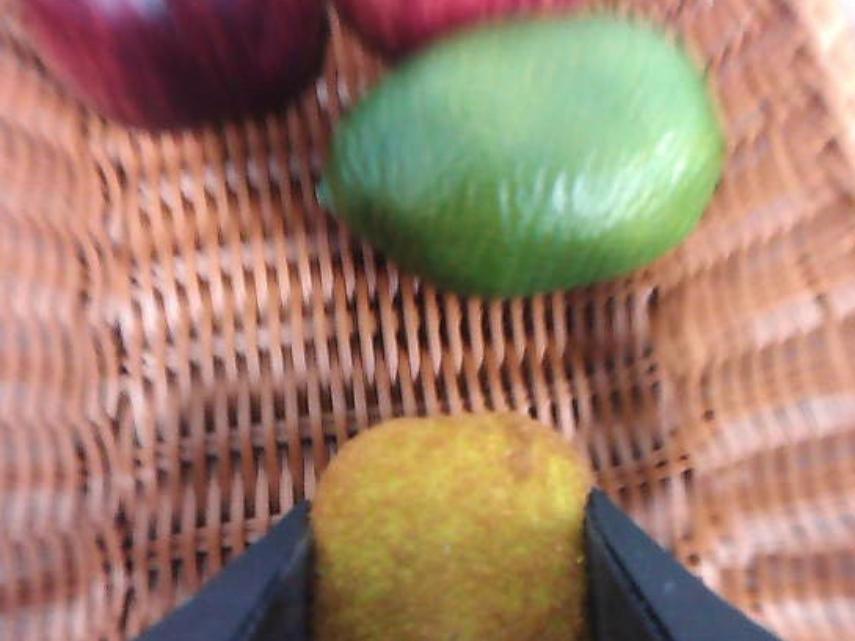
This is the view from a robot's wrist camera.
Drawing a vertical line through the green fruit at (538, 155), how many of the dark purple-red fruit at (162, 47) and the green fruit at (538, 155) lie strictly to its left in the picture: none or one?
one

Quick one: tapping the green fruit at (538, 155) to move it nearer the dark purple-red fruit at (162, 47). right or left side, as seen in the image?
right

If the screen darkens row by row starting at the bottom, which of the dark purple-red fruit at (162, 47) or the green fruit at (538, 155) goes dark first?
the green fruit

